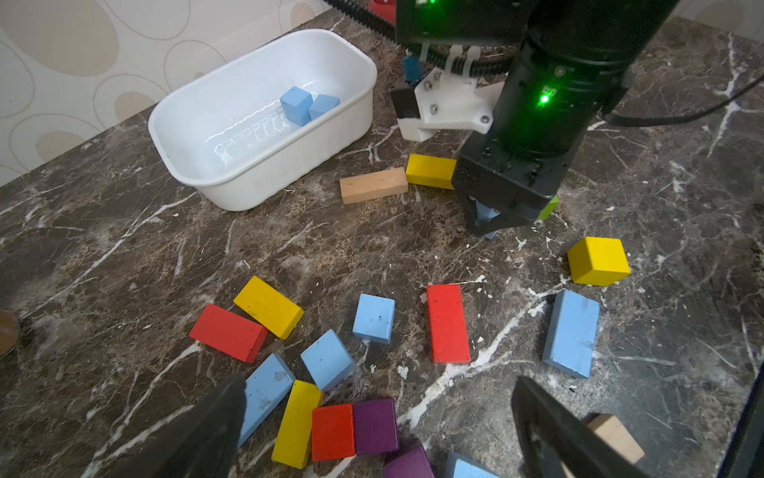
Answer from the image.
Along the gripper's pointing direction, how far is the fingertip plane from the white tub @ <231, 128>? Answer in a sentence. The along-axis distance from the fingertips to the white tub @ <231, 128> works out to 32.8 cm.
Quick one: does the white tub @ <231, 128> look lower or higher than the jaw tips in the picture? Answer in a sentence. In the picture, the white tub @ <231, 128> appears higher than the jaw tips.
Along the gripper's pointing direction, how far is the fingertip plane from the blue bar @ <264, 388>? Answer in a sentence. The along-axis distance from the fingertips to the blue bar @ <264, 388> works out to 7.6 cm.
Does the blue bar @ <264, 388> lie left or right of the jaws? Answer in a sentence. Horizontally, the blue bar @ <264, 388> is offset from the gripper to the left.
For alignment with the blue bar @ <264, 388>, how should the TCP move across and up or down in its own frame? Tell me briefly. Move the gripper 9.1 cm left and 10.7 cm down.
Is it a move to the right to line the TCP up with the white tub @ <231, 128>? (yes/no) no
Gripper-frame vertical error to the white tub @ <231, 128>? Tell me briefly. You'd move 4.9 cm up.
